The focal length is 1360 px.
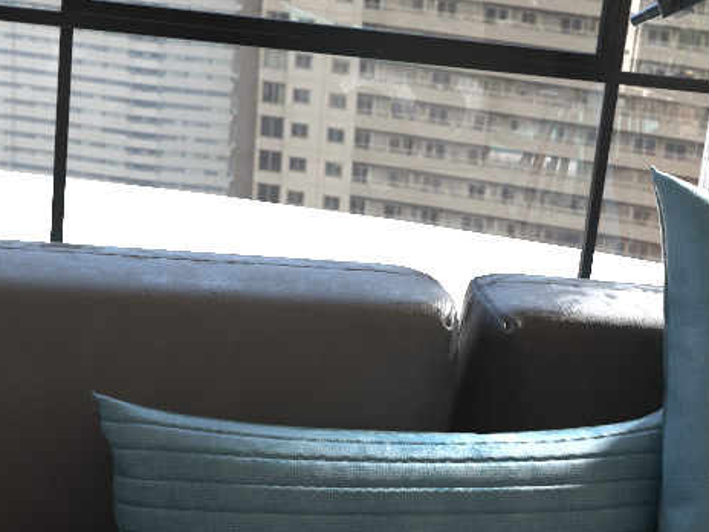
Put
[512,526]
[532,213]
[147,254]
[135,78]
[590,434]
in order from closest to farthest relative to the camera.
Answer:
[512,526]
[590,434]
[147,254]
[135,78]
[532,213]

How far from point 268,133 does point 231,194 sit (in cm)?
15

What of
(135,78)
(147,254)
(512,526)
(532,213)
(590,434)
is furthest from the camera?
(532,213)

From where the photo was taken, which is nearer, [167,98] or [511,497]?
[511,497]

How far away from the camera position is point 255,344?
1.30 metres

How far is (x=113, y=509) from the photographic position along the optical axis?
128 cm

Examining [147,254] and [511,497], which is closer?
[511,497]

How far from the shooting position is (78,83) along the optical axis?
277 centimetres

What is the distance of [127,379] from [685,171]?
203cm

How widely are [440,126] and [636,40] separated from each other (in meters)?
0.47

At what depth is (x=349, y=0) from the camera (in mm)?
2819

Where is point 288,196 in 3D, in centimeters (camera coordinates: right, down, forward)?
(-14, -15, 289)

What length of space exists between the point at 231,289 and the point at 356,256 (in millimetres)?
1638

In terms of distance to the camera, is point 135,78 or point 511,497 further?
point 135,78

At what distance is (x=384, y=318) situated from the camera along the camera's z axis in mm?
1328

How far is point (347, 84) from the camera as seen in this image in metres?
2.86

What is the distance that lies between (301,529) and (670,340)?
1.31 ft

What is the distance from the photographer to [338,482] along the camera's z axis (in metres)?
1.18

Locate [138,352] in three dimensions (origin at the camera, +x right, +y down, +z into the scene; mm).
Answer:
(-200, 80, 1275)

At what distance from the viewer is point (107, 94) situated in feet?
9.14

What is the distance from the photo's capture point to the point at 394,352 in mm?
1325

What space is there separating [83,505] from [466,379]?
1.35 ft

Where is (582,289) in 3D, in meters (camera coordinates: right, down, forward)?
(0.25, 0.03, 1.45)
